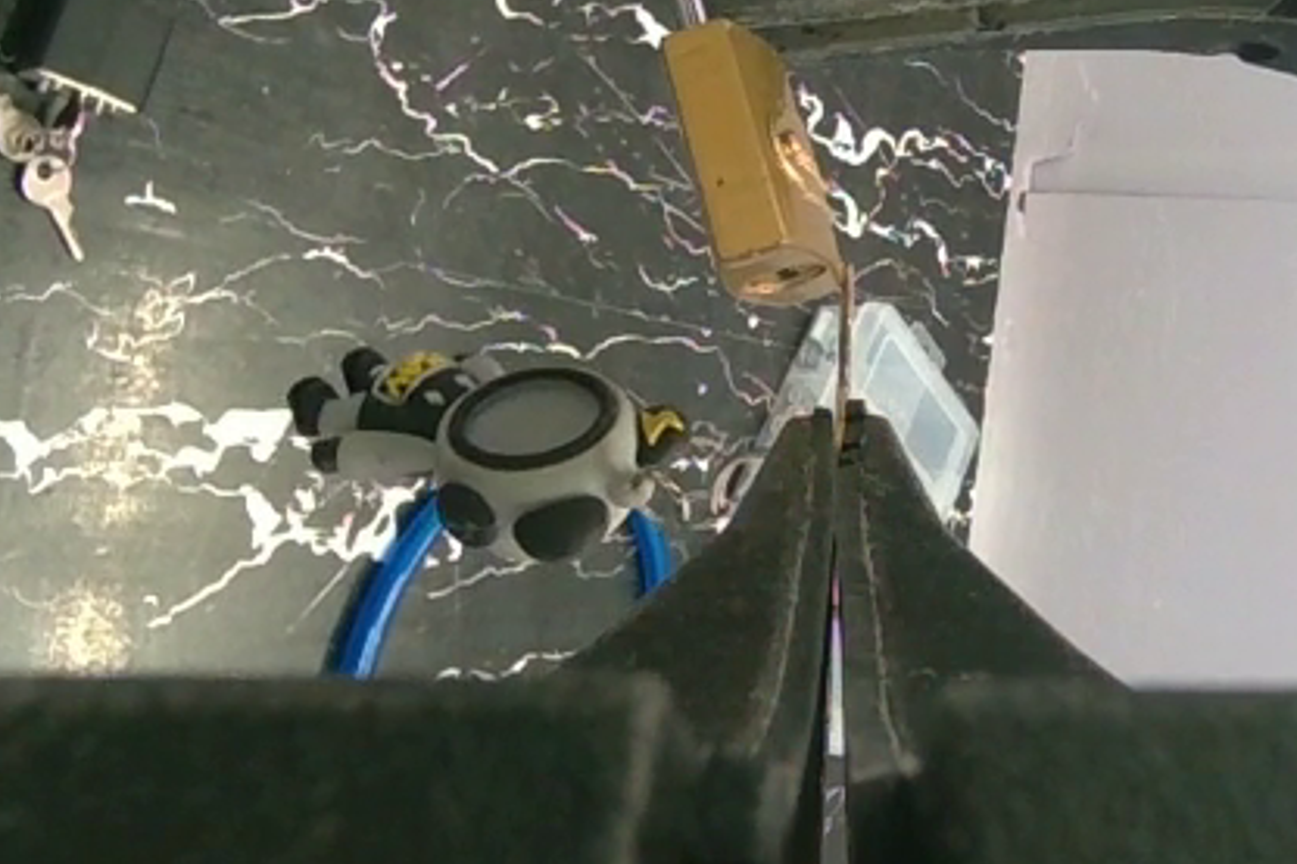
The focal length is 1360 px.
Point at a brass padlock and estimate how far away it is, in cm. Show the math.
Position in the image: (728, 76)
Opposite edges: (721, 21), (791, 303)
Span in the image = √((791 − 721)² + (303 − 21)²) = 291 px
Actual span ≈ 3.3 cm
Depth = focal length × actual span / span in the image = 1360 × 3.3 / 291 = 15.4 cm
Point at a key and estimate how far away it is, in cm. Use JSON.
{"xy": [48, 173], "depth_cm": 39.4}
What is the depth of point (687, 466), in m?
0.64
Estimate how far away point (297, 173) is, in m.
0.46
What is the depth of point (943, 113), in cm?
82.5
